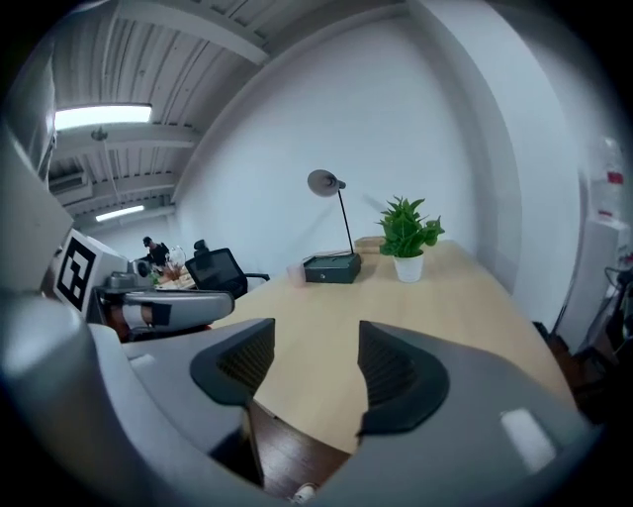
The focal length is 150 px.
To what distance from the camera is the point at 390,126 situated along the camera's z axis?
0.796 m

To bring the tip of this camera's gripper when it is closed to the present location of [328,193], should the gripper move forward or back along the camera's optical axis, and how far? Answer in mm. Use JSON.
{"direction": "forward", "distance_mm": 578}

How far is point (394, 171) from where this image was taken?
887 millimetres

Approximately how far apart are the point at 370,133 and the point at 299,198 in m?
0.749

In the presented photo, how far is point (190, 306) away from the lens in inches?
3.66

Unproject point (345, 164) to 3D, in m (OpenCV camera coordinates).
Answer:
(0.208, -0.635, 1.002)

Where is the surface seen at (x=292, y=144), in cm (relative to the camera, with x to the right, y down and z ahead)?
(-21.4, -91.2, 110.6)

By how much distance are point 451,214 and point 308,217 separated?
42.62 inches

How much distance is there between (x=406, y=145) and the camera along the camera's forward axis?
2.617ft

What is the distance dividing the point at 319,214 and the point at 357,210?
0.305 meters

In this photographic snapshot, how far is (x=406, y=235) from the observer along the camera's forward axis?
437 millimetres

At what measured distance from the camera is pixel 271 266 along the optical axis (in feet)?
5.091

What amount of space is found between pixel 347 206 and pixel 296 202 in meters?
0.448

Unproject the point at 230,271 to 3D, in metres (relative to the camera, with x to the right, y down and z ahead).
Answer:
(-0.835, 0.200, 1.320)

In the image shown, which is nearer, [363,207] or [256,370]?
[256,370]

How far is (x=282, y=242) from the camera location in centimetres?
141.3

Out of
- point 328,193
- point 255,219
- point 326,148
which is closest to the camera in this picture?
point 328,193

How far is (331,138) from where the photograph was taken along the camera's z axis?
0.976 m

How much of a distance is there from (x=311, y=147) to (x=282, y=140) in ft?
1.004

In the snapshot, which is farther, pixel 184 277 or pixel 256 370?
pixel 184 277

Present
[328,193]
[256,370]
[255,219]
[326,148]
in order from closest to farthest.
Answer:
1. [256,370]
2. [328,193]
3. [326,148]
4. [255,219]

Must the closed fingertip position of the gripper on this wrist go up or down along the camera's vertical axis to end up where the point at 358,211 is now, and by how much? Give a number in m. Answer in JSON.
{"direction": "up", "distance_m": 0.346}

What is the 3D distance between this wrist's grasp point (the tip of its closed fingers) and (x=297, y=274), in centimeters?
54.9

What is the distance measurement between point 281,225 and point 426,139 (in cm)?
134.5

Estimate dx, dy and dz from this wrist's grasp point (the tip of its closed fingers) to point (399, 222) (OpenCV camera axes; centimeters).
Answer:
(26.5, -14.4, 32.8)

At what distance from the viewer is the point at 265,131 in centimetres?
115.9
